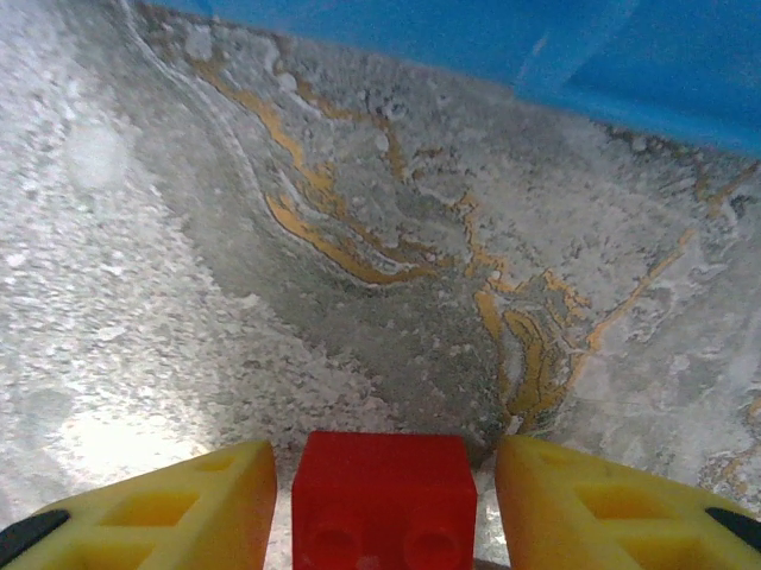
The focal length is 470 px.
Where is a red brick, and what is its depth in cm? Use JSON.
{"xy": [381, 499], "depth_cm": 7.7}
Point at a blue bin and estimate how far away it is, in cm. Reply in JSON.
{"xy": [618, 59], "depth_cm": 8.2}
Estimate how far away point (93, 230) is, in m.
0.09
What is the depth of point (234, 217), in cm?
8.9
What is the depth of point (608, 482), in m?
0.07
